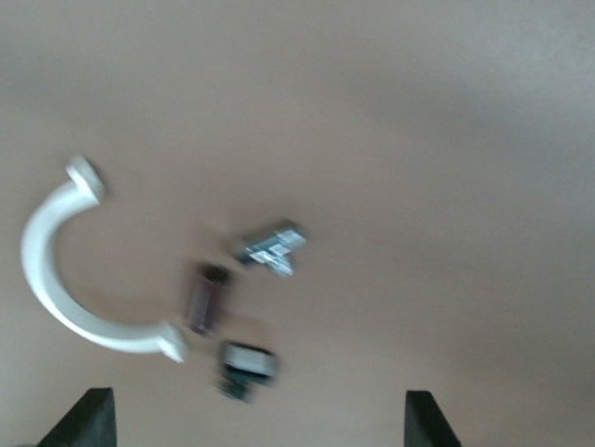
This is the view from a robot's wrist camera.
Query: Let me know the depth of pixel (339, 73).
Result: Around 378 millimetres.
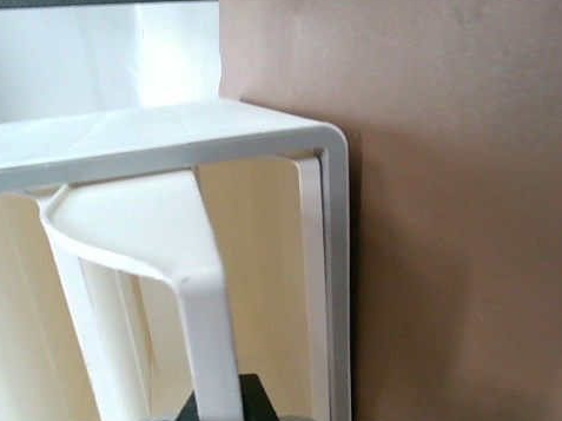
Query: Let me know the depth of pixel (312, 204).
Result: Around 260 millimetres.
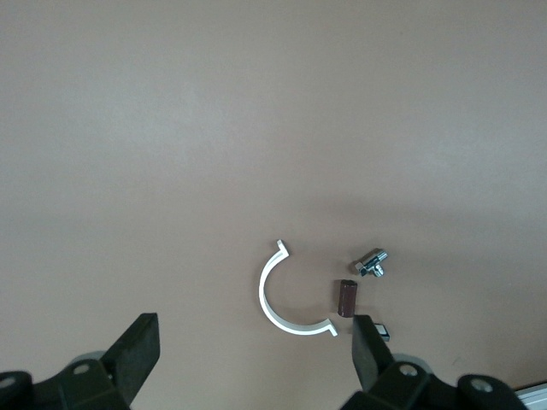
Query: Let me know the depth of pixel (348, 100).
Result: Around 559 millimetres.
